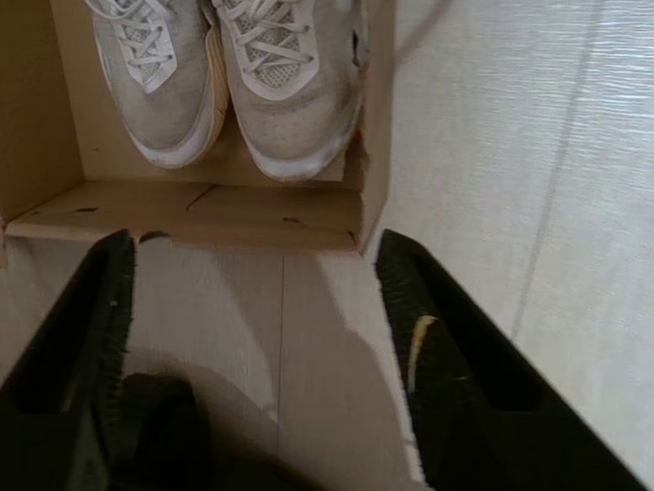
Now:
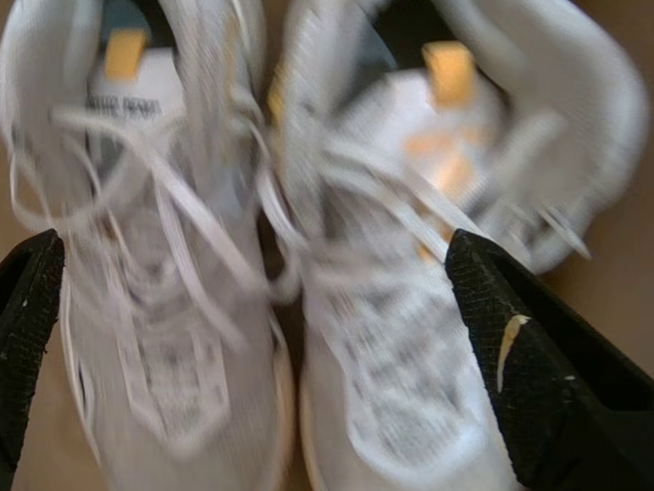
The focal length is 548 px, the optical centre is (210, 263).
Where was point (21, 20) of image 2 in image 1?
out of view
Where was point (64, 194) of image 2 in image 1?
out of view
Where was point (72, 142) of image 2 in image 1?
out of view
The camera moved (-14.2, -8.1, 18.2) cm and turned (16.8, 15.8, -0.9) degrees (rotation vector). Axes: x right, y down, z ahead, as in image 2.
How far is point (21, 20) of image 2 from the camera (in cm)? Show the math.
Same point in image 1: out of view, so can't triangulate
Estimated depth ~ 19.8 cm
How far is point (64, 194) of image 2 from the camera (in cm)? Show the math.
Same point in image 1: out of view, so can't triangulate
Estimated depth ~ 22.9 cm
